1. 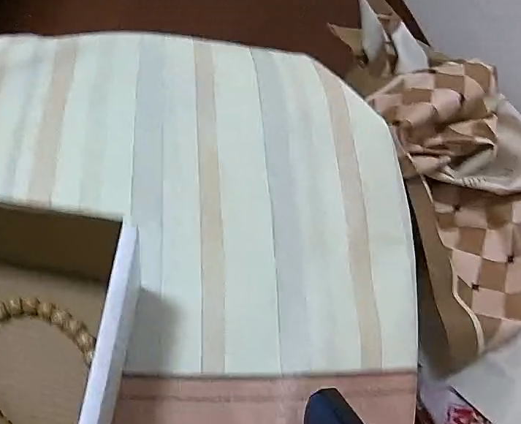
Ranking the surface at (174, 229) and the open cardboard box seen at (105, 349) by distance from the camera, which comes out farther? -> The surface at (174, 229)
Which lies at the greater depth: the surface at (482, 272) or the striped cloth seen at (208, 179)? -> The surface at (482, 272)
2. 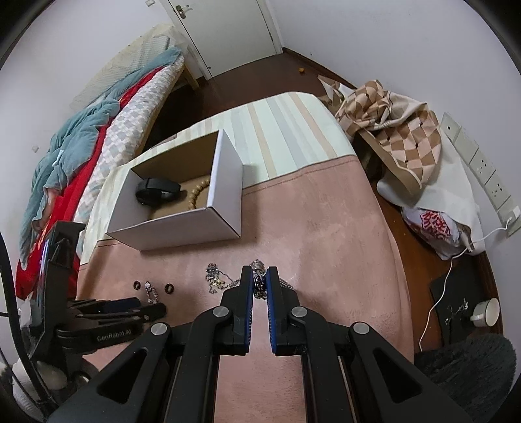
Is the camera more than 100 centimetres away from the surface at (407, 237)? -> No
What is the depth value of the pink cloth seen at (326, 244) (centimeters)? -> 19.6 centimetres
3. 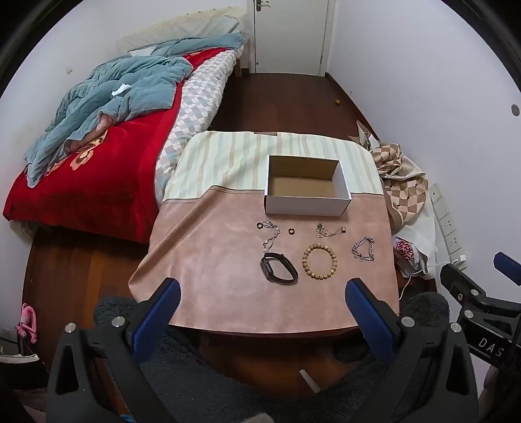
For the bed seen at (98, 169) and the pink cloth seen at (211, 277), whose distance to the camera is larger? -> The bed
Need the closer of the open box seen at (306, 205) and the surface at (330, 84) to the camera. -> The open box seen at (306, 205)
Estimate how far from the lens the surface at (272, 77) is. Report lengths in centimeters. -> 184.6 centimetres
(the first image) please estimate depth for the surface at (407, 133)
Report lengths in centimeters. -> 55.7 centimetres
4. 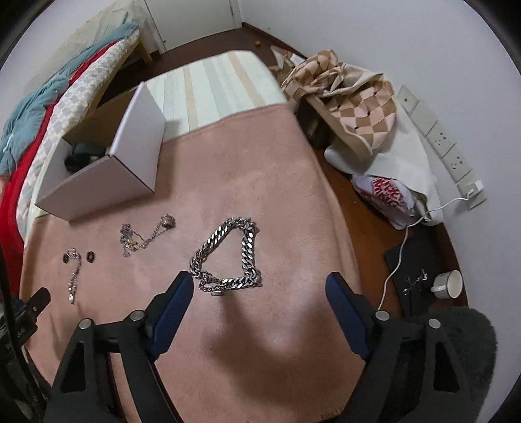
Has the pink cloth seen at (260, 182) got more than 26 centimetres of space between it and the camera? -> No
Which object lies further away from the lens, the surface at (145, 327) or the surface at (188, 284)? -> The surface at (188, 284)
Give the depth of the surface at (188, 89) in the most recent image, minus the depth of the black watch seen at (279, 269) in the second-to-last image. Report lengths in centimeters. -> -13.7 centimetres
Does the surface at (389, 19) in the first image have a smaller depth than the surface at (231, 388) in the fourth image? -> No
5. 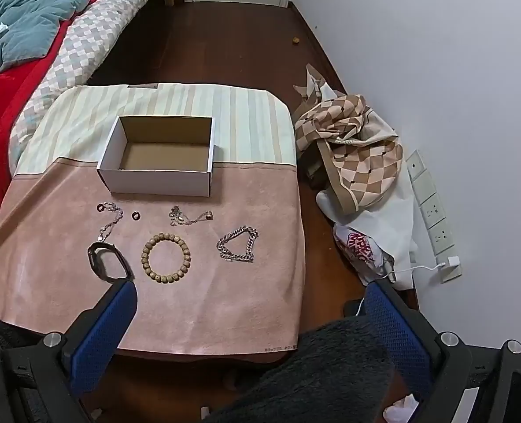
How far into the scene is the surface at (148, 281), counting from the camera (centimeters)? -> 36.2 centimetres
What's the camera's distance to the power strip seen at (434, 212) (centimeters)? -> 72.9 centimetres
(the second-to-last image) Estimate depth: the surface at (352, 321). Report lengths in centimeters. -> 7.5 centimetres
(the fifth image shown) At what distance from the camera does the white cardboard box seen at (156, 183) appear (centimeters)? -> 40.5 centimetres
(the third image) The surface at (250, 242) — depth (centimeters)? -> 41.1 centimetres
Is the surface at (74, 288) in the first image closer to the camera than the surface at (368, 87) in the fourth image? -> Yes
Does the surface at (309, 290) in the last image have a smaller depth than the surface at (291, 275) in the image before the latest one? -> No
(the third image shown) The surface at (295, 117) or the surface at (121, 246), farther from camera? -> The surface at (295, 117)
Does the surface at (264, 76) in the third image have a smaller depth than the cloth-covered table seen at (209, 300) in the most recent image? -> No
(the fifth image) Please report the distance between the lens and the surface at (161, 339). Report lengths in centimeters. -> 32.8 centimetres
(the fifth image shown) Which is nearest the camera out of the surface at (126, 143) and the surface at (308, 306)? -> The surface at (126, 143)
